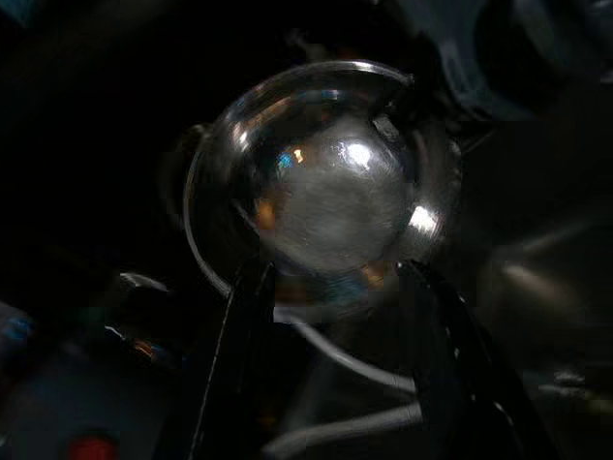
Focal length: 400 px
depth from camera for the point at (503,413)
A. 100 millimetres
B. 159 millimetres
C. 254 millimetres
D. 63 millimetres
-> D. 63 millimetres
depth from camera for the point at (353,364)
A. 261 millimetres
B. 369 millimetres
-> A. 261 millimetres
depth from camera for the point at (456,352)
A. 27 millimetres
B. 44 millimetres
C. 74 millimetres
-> C. 74 millimetres
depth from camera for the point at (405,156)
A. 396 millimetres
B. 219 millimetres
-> B. 219 millimetres
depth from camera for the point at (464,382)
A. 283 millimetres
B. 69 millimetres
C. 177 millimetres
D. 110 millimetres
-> B. 69 millimetres
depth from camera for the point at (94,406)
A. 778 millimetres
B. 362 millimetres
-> B. 362 millimetres
